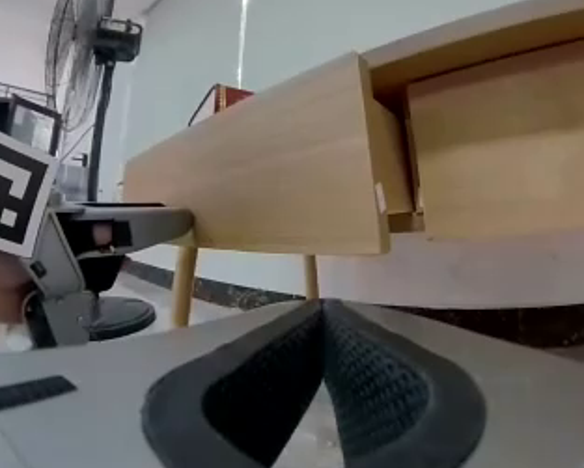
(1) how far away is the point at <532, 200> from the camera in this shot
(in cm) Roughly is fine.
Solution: I'd say 14 cm.
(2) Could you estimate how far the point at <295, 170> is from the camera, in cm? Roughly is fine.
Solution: Estimated at 17 cm.
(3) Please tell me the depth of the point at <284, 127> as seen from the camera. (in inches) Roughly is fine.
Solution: Its depth is about 7 in.
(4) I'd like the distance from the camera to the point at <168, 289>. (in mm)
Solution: Maybe 1508 mm.
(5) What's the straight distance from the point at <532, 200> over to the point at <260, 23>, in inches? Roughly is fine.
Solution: Roughly 63 in.
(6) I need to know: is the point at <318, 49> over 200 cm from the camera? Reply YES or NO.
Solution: NO
